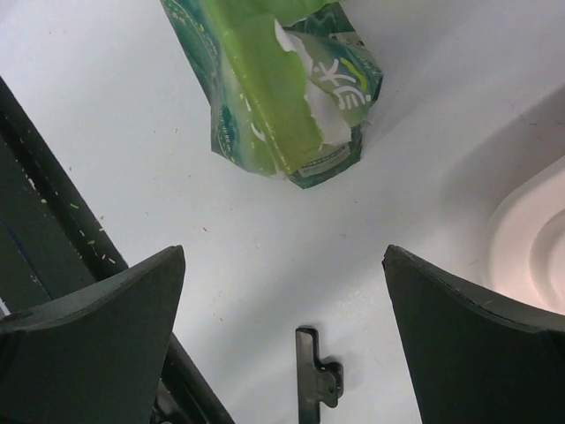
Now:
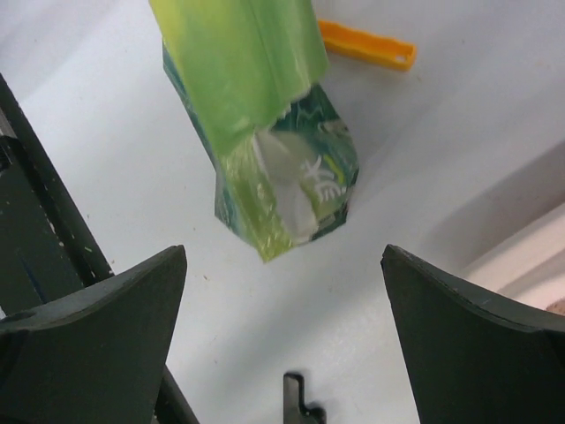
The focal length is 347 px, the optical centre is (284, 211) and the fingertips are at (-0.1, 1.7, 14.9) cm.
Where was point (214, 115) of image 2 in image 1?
out of view
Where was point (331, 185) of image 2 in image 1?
[353, 91]
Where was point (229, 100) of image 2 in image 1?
out of view
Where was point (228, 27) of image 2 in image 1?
out of view
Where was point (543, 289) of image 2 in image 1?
out of view
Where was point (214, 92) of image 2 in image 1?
out of view
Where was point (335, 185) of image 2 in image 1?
[358, 91]
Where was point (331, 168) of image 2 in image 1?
[351, 71]
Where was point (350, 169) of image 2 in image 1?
[373, 74]
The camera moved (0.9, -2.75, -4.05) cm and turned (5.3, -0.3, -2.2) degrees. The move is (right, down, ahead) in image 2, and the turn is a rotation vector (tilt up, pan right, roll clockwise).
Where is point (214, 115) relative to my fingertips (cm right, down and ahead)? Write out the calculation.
Match in image 1: out of view, so can't triangulate
Depth by eye: about 17.3 cm
Right of the camera = (x - centre x) * depth / focal length = (214 - 284) * 17.3 / 347 = -3.5 cm
Down from the camera = (y - centre y) * depth / focal length = (115 - 211) * 17.3 / 347 = -4.8 cm
Offset = (right, down, depth) - fingertips = (-3.5, -4.8, 17.3) - (-0.1, 1.7, 14.9) = (-3.4, -6.5, 2.4) cm
If I closed now, would that point be between the fingertips? no
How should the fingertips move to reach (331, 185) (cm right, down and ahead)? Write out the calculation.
Match in image 1: (353, 91)
Lens distortion: small
Corrected for the turn = (353, 91) rotated by (-5.3, 0.3, 2.2) degrees = (357, 128)
Shift in y = 128 - 185 = -57 px
Pixels from centre = 128 - 211 = -83 px
Depth = (focal length * move down - pixels from centre * move ahead) / shift = (347 * (-2.75) - (-83) * (-4.05)) / (-57) = (-954.25 - 336.15) / (-57) = -1290.4 / (-57) = 22.6 cm
Right of the camera = (x - centre x) * depth / focal length = (331 - 284) * 22.6 / 347 = 3.1 cm
Down from the camera = (y - centre y) * depth / focal length = (185 - 211) * 22.6 / 347 = -1.7 cm
Offset = (right, down, depth) - fingertips = (3.1, -1.7, 22.6) - (-0.1, 1.7, 14.9) = (3.2, -3.4, 7.7) cm
If I closed now, would that point be between the fingertips? no
